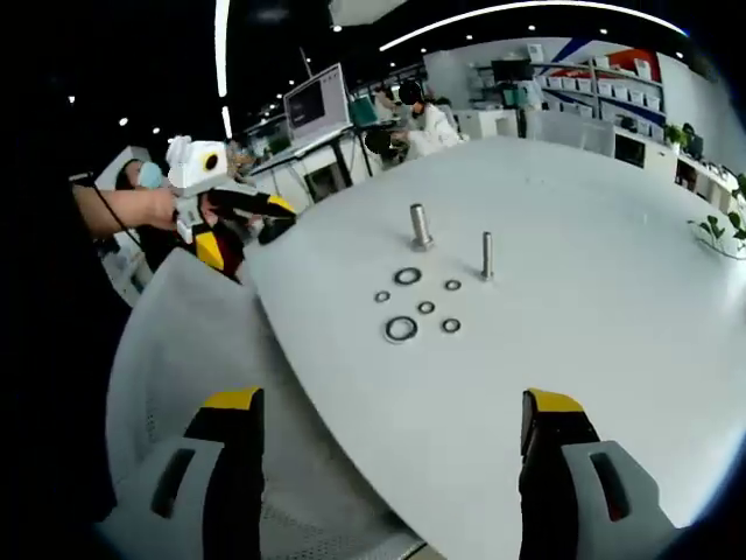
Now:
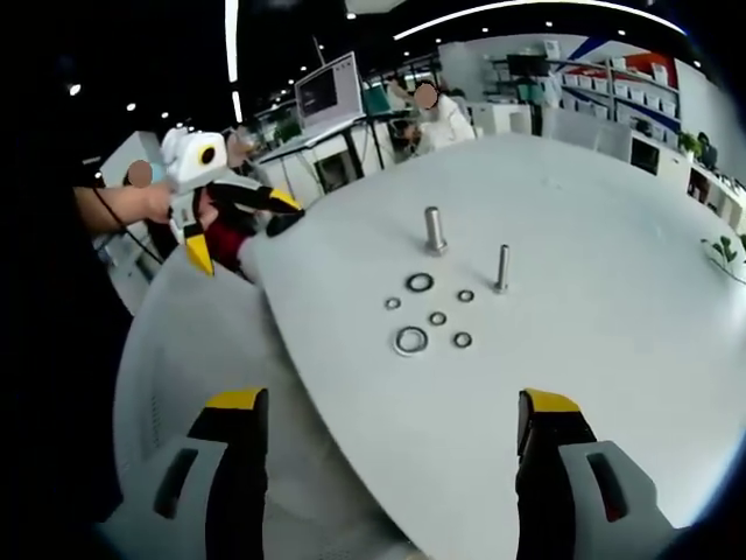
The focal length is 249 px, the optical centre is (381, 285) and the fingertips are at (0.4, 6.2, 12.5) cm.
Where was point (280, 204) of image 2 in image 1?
[277, 209]
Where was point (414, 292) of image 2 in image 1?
[403, 285]
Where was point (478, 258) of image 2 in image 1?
[464, 250]
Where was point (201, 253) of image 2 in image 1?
[211, 248]
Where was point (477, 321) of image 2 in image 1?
[465, 307]
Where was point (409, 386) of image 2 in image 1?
[401, 372]
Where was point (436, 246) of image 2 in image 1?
[422, 242]
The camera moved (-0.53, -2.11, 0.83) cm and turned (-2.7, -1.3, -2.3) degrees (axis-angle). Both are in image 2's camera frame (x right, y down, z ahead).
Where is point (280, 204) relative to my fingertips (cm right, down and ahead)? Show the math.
Same point in image 1: (277, 209)
Lens distortion: too large to triangulate
Estimated depth ≈ 29.0 cm
Right of the camera ≈ -13.0 cm
Down from the camera ≈ -10.5 cm
Offset = (right, down, depth) - fingertips = (-13.0, -10.5, 29.0) - (0.4, 6.2, 12.5) = (-13.4, -16.7, 16.5) cm
If I closed now, would that point be between the fingertips? no
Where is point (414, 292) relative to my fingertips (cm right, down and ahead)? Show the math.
Same point in image 1: (403, 285)
Lens distortion: small
Corrected for the turn = (403, 285) rotated by (2.7, 1.3, 2.3) degrees = (409, 274)
Disparity in y = 274 - 292 = -18 px
Pixels from centre = 274 - 285 = -11 px
Depth = (focal length * move down - pixels from centre * move ahead) / disparity = (249 * (-2.11) - (-11) * 0.83) / (-18) = (-525.39 - (-9.13)) / (-18) = -516.26 / (-18) = 28.7 cm
Right of the camera = (x - centre x) * depth / focal length = (414 - 381) * 28.7 / 249 = 3.8 cm
Down from the camera = (y - centre y) * depth / focal length = (292 - 285) * 28.7 / 249 = 0.8 cm
Offset = (right, down, depth) - fingertips = (3.8, 0.8, 28.7) - (0.4, 6.2, 12.5) = (3.4, -5.4, 16.2) cm
If I closed now, would that point be between the fingertips? no
